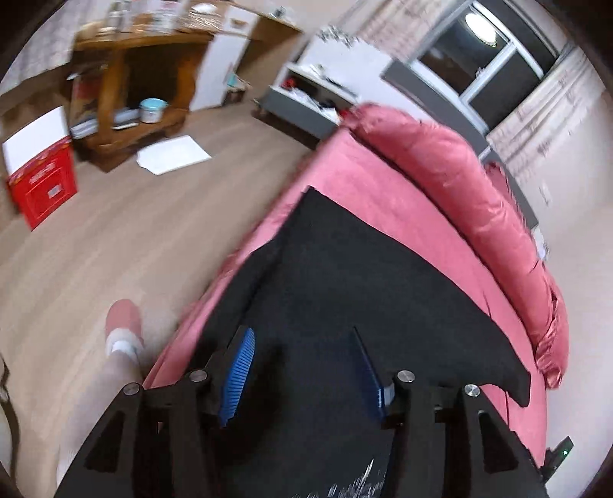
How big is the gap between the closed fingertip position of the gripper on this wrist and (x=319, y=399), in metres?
0.090

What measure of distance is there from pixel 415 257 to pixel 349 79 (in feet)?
5.170

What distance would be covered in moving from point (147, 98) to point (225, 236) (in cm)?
79.4

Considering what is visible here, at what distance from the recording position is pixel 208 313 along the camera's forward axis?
0.624 ft

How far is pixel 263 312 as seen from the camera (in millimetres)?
199

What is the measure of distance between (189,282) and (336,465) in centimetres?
63.3

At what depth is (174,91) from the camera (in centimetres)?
74.0

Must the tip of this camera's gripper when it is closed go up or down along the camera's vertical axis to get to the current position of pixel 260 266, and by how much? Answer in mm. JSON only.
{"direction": "up", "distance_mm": 35}

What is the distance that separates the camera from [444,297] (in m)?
0.318

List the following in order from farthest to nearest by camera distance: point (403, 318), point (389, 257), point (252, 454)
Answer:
1. point (389, 257)
2. point (403, 318)
3. point (252, 454)

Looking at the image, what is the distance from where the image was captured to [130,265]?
571 millimetres

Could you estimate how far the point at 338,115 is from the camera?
4.249 feet

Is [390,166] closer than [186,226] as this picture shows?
Yes

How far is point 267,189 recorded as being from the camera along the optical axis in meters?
1.030

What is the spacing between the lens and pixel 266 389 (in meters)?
0.165

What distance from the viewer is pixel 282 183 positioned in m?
1.100

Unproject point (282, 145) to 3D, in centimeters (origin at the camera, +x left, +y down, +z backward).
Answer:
(11.3, -74.5, -130.1)

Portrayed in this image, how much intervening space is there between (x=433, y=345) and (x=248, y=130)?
1.444 metres

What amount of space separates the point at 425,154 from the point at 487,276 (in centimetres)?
42.0

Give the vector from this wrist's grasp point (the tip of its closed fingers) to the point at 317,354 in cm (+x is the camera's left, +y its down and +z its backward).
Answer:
(-1.5, 4.1, -6.6)

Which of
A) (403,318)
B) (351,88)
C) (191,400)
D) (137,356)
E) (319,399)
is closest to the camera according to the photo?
(191,400)

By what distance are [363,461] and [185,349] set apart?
185 mm

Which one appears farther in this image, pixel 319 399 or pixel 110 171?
pixel 110 171

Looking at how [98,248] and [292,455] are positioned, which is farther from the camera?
[98,248]

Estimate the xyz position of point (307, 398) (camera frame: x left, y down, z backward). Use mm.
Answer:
(-5, 108, -172)

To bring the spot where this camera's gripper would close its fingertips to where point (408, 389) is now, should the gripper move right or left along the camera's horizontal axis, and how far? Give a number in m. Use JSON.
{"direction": "right", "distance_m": 0.036}

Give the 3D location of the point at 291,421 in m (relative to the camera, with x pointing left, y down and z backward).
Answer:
(0.007, 0.122, -0.157)
